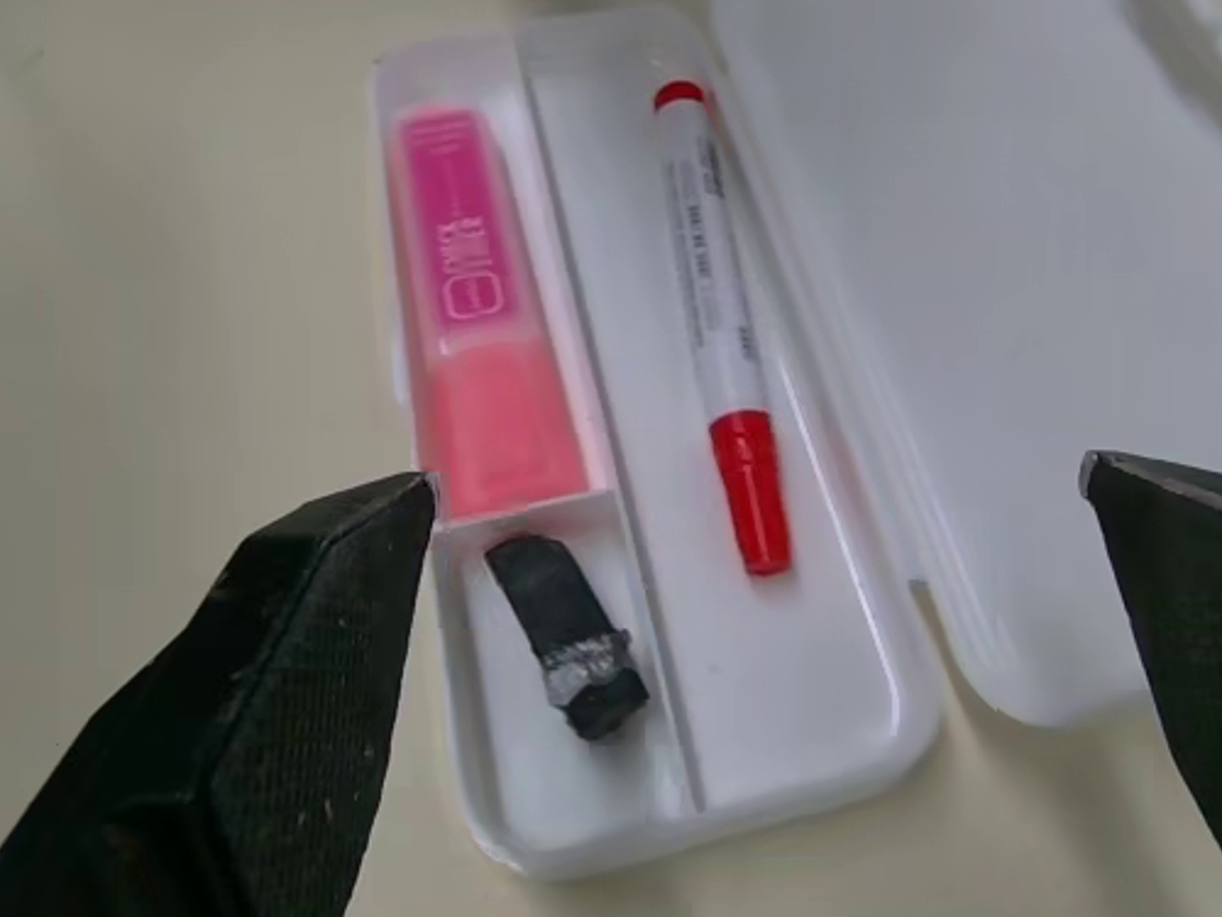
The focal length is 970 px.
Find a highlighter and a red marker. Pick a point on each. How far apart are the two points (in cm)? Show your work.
Highlighter: pixel (492, 407), depth: about 19.9 cm
Red marker: pixel (729, 375), depth: about 20.7 cm
Gap in the image plane: about 5.0 cm
Depth gap = 20.7 - 19.9 = 0.8 cm
Total distance = sqrt(gap in the image plane^2 + depth gap^2) = sqrt(5.0^2 + 0.8^2) = 5.1 cm
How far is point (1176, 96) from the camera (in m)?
0.164
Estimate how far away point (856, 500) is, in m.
0.200
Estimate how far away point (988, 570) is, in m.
0.181
